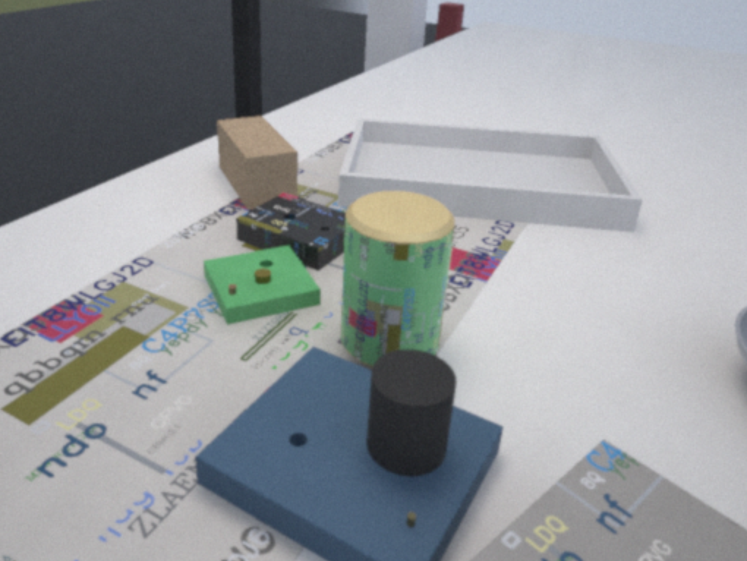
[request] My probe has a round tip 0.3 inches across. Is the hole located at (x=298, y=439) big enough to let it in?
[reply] yes
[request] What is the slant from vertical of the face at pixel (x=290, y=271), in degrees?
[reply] 90
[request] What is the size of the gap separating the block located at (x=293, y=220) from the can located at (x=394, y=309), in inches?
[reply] 3.0
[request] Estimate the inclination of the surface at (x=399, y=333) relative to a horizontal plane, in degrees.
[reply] 90
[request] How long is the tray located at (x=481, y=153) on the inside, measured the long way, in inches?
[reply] 11.3
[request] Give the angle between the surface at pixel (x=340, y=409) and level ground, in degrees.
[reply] 0
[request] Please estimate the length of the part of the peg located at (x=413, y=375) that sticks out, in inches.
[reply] 2.0
